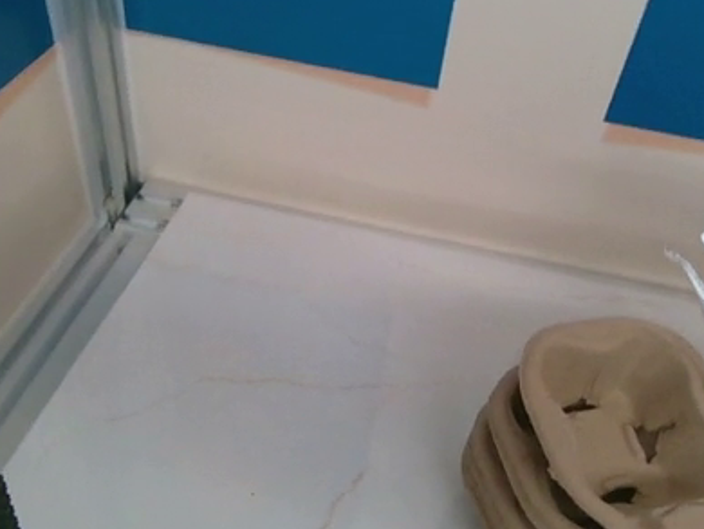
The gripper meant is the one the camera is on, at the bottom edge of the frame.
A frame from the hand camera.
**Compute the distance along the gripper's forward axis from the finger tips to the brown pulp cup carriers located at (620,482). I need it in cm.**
Roughly 19.5 cm.

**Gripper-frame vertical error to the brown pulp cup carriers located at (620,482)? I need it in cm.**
Down: 18.4 cm.

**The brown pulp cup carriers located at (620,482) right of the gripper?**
yes

